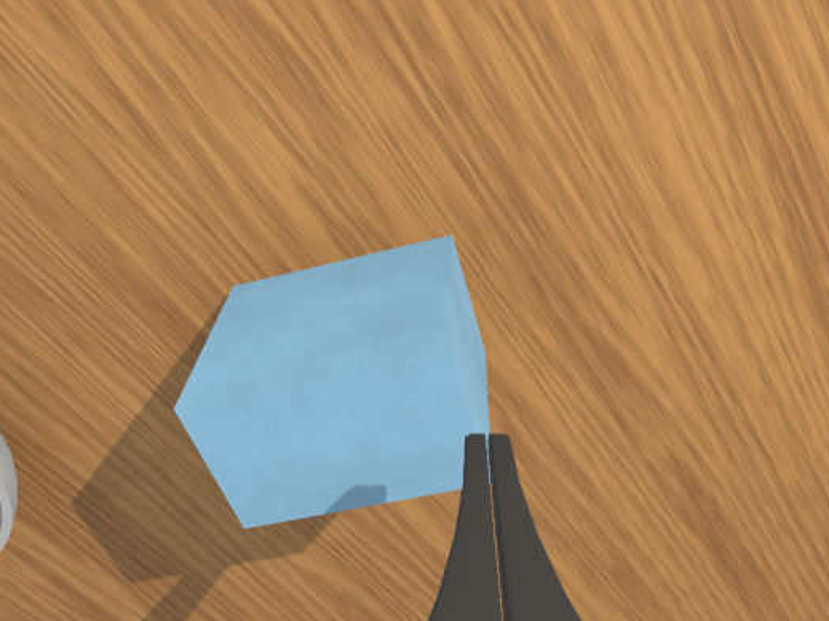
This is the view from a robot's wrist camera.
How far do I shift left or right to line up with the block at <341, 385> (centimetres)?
left: 3.1 cm
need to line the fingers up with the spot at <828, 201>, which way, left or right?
right
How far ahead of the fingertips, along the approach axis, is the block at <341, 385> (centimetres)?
2.3 cm
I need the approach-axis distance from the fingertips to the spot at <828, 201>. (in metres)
0.077 m
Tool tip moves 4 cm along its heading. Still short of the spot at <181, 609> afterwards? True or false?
true
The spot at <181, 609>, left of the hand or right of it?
left
